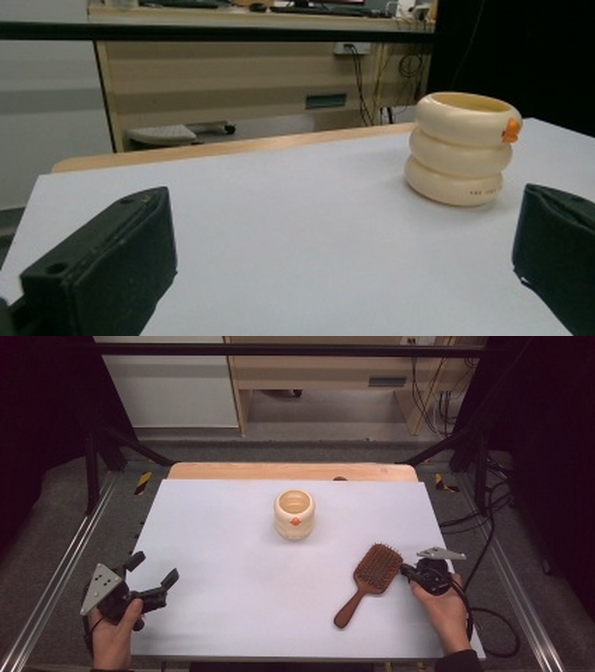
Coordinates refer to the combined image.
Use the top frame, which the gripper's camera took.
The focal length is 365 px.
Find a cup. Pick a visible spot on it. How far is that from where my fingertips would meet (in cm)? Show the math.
Where the fingertips would meet: pixel (336, 202), depth ≈ 11.4 cm
Cup: pixel (462, 148), depth ≈ 34.5 cm
Forward = object depth − fingertip depth = 34.5 − 11.4 = 23.1 cm
Right of the fingertips ≈ 14.0 cm
Down from the fingertips ≈ -3.6 cm
Straight-line distance = √(forward² + right² + down²) = √(23.1² + 14.0² + (-3.6)²) = 27.3 cm
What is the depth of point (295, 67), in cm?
155.7
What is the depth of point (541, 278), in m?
0.082
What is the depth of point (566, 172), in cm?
47.5
